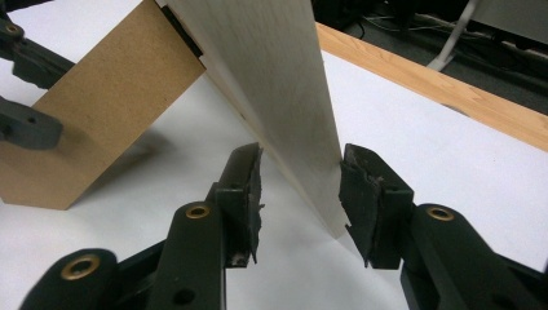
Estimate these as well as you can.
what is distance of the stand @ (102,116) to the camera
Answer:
Approximately 16.2 centimeters.
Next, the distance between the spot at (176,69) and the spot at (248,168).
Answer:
9.2 centimeters
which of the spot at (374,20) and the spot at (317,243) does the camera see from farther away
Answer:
It would be the spot at (374,20).
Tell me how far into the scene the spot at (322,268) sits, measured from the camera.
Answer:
It's roughly 18.8 centimeters from the lens.
